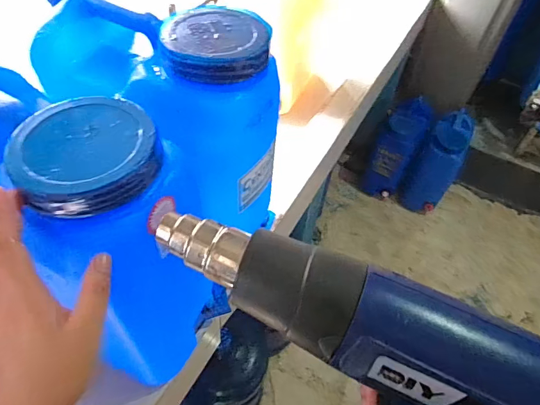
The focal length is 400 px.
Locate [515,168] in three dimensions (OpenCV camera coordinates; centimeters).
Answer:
(115.2, -16.1, 189.0)

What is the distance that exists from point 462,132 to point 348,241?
64.2 centimetres

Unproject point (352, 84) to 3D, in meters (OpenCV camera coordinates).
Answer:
(0.230, -0.329, 1.123)

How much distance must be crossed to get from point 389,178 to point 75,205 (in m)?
1.72

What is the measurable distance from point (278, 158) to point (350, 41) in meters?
0.71

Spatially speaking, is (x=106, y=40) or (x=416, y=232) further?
(x=416, y=232)

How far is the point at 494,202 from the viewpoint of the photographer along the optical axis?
6.579 ft

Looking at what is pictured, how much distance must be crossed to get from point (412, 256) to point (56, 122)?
167.5 centimetres

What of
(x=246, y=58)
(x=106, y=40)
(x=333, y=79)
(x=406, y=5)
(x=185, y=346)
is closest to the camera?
(x=246, y=58)

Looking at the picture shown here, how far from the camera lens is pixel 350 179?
196.3 centimetres

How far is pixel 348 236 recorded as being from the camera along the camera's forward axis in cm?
180.2

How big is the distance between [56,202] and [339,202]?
1.66m

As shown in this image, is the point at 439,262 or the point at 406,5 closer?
the point at 406,5

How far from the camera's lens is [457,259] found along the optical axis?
5.623 ft

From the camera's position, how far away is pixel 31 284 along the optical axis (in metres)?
0.27

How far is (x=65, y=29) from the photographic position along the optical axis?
0.50 meters

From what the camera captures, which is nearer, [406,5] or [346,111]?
[346,111]

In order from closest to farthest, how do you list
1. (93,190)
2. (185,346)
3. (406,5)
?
(93,190), (185,346), (406,5)

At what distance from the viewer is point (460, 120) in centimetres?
170.4

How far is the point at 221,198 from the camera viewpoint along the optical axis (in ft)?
1.76

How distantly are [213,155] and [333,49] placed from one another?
106.9 centimetres

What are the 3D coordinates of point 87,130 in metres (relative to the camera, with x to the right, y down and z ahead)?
(-0.157, -0.062, 0.347)

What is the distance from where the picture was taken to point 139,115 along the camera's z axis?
0.36 meters
